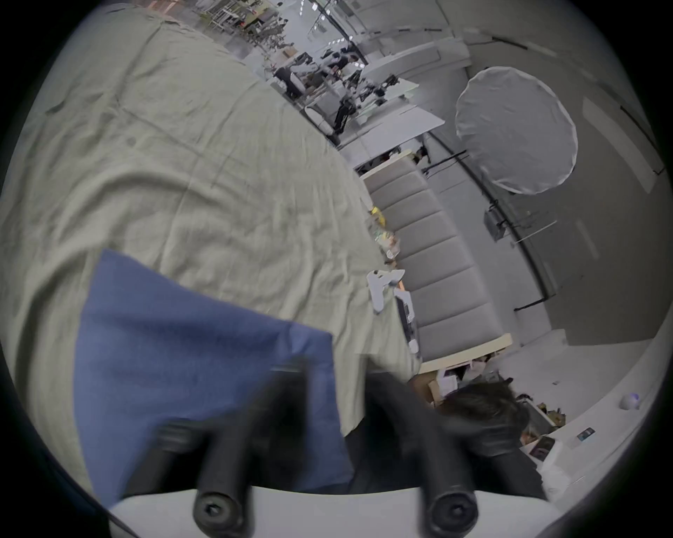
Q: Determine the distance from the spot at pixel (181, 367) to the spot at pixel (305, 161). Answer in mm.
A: ~550 millimeters.
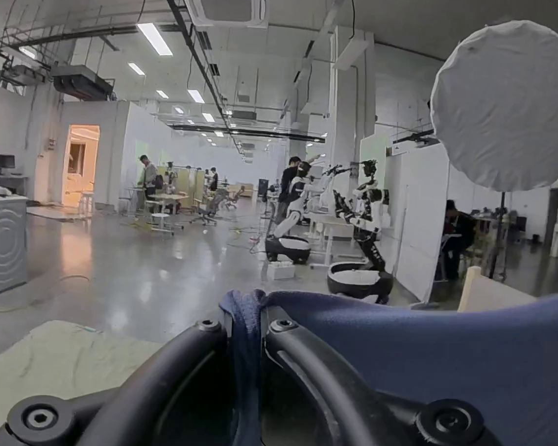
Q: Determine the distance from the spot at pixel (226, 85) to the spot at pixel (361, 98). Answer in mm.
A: ~4027 millimeters.
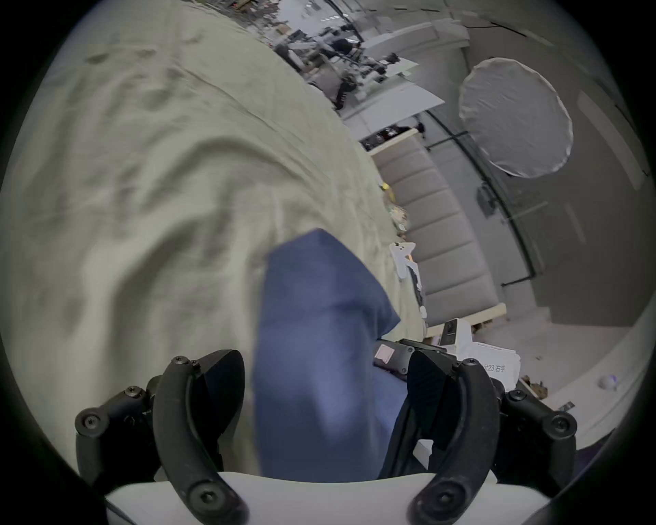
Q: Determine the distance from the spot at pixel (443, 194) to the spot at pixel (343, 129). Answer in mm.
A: ~591 millimeters.
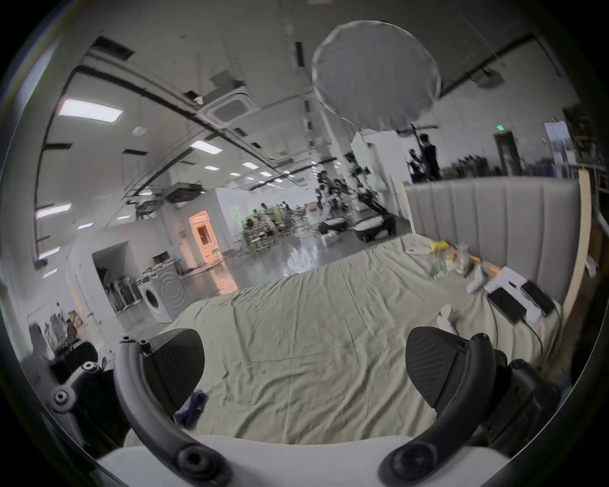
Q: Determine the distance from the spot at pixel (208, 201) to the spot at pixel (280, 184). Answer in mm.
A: ~3228 millimeters.
